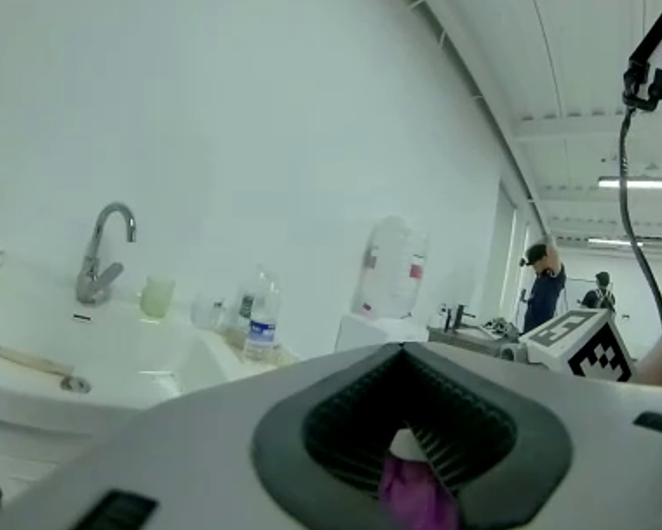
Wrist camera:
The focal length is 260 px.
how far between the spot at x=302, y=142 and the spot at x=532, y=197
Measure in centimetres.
Approx. 407.9 centimetres
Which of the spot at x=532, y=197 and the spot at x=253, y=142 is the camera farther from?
The spot at x=532, y=197
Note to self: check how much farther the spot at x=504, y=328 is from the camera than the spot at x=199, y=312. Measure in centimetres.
Approx. 100.6 centimetres
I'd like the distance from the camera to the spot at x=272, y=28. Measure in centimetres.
Approx. 79.0 centimetres
